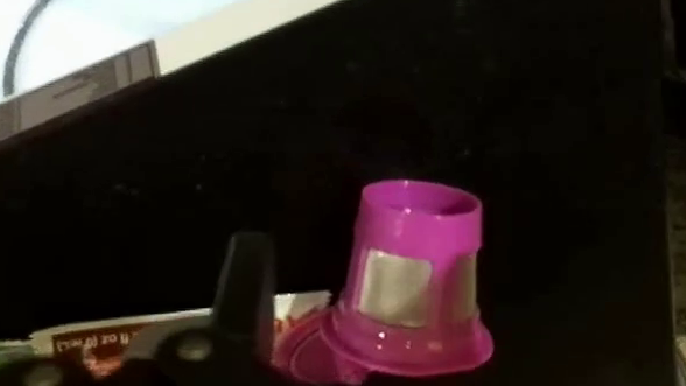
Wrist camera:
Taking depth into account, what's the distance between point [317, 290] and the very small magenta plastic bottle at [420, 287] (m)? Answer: About 0.059 meters
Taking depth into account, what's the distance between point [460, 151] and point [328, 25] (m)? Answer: About 0.065 meters
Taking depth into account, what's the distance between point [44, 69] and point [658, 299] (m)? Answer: About 0.337 meters
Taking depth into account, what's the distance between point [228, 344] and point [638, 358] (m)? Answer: About 0.300 meters
